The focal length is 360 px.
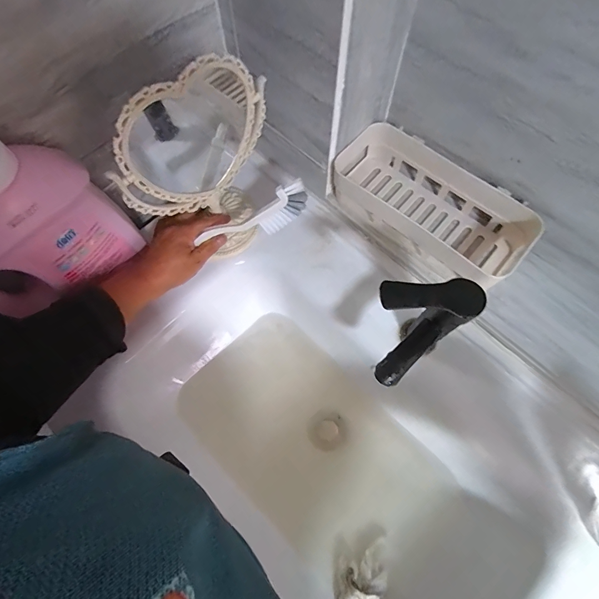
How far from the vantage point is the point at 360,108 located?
0.447m

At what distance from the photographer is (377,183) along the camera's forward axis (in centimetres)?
53.6

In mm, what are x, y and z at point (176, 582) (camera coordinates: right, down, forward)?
(-67, 153, 194)

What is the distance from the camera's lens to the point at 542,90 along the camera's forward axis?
0.346 metres

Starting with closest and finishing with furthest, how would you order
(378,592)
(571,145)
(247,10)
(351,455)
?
1. (571,145)
2. (247,10)
3. (378,592)
4. (351,455)

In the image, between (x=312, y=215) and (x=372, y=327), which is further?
(x=312, y=215)

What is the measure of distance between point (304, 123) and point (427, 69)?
0.509 feet

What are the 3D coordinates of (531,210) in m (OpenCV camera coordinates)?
(0.283, -0.108, 0.437)

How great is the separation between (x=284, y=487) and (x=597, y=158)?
62.8cm

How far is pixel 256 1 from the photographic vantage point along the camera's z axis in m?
0.388

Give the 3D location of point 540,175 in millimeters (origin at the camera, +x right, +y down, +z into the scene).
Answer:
(273, -141, 405)

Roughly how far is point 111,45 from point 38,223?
21.8 cm

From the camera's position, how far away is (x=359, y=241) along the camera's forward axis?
1.761 feet

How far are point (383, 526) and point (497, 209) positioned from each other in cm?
45.5

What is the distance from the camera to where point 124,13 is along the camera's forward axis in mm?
387

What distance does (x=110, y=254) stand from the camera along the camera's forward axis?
455 mm

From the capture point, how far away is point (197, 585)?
20.2 centimetres

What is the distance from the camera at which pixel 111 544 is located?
0.196 m

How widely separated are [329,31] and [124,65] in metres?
0.245

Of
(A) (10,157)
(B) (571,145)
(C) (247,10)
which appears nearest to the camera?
(A) (10,157)

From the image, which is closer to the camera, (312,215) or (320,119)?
(320,119)

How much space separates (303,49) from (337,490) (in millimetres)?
580

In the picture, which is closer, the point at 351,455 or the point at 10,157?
the point at 10,157
